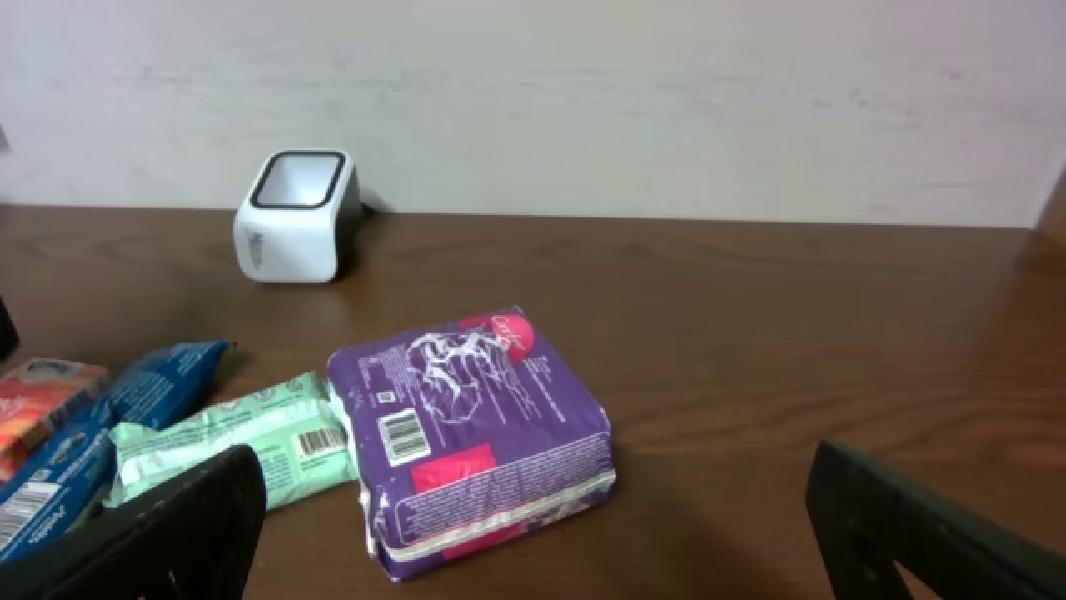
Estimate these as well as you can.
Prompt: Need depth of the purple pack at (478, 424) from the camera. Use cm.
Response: I'd estimate 25.7 centimetres.

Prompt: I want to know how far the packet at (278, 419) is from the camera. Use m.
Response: 0.291 metres, roughly.

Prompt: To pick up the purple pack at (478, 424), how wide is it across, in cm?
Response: It measures about 11.6 centimetres.

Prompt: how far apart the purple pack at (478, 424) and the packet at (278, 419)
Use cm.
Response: Estimated: 11.6 centimetres.

